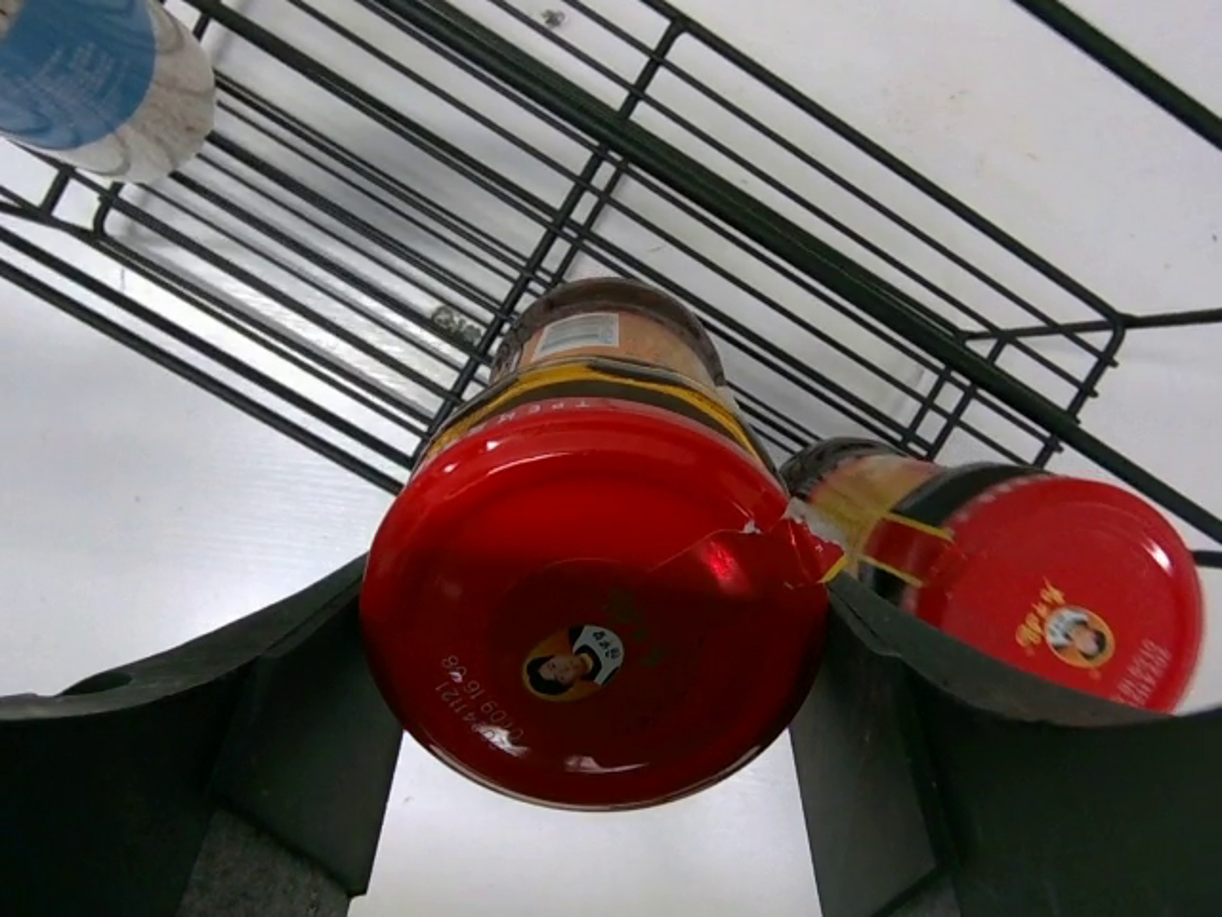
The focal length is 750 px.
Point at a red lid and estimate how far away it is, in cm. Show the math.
Position in the image: (596, 600)
Opposite edges: (369, 559), (820, 649)
Apparent size = sqrt((820 - 369)^2 + (649 - 559)^2) = 460 px
True size: about 6.3 cm
Depth = focal length * true size / apparent size = 750 * 6.3 / 460 = 10.3 cm
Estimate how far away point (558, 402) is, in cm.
9.9
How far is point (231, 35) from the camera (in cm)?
37.8
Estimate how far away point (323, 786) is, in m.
0.094
